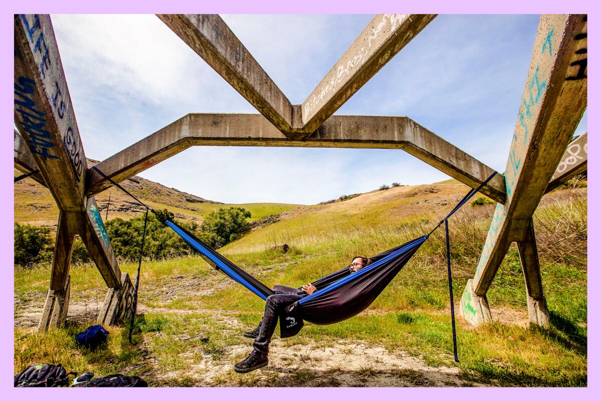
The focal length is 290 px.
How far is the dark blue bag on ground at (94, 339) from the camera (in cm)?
301.0
